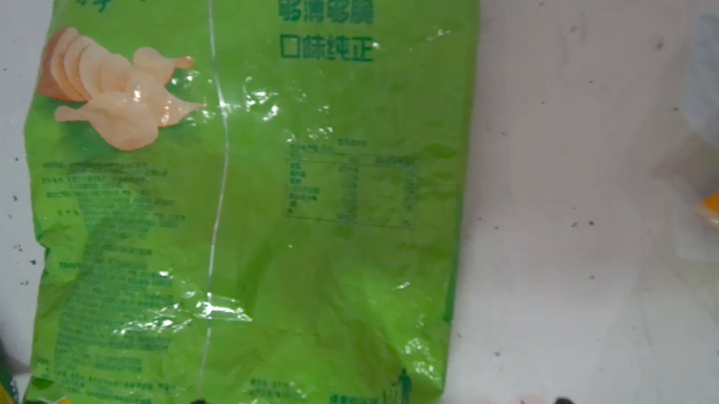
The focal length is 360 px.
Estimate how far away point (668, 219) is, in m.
0.13
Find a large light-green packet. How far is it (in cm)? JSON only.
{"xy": [247, 127], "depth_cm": 13.4}
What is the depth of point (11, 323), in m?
0.17
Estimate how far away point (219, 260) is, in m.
0.13
